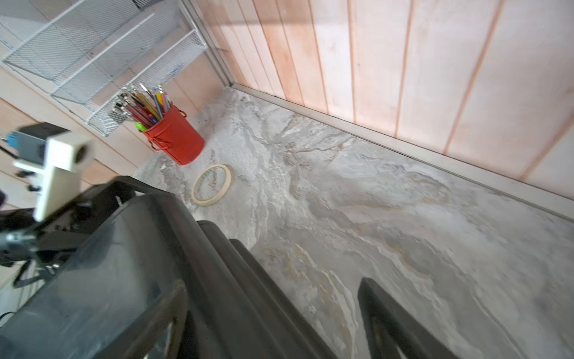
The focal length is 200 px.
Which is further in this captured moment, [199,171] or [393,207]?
[199,171]

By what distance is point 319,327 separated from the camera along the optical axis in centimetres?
23.0

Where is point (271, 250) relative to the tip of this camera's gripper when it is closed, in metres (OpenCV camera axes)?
(-0.007, 0.053, 0.210)

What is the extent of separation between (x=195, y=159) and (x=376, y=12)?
0.459 meters

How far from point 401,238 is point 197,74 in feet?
2.145

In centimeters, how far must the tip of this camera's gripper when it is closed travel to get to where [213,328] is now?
3.6

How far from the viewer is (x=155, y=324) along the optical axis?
7.3 centimetres

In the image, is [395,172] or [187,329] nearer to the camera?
[187,329]

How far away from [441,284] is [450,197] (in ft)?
0.320

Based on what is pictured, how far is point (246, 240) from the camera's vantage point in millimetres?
332

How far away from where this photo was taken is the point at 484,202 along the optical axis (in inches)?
8.93

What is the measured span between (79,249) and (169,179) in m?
0.387

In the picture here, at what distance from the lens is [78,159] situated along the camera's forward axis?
19.2 centimetres

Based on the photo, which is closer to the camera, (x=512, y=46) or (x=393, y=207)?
(x=512, y=46)

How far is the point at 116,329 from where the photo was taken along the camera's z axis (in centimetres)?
11.6

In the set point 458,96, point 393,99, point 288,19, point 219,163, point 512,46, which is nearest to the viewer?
point 512,46

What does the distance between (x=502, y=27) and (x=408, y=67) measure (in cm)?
9.0

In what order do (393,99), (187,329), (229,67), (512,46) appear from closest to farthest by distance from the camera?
(187,329) → (512,46) → (393,99) → (229,67)

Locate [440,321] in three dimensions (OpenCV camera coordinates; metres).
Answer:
(0.159, 0.129, 0.193)

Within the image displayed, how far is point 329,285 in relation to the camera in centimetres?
24.8

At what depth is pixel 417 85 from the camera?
10.71 inches

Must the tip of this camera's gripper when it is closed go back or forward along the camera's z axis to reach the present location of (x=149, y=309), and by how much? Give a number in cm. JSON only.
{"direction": "back", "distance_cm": 1.8}

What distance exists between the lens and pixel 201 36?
1.722 feet

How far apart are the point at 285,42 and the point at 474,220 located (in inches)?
15.61

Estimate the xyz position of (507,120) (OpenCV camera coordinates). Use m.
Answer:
(0.259, -0.059, 0.223)

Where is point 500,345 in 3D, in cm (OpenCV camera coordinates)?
(19.2, 13.4, 17.1)

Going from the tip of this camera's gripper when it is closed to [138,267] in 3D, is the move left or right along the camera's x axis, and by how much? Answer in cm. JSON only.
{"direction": "left", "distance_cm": 9.0}
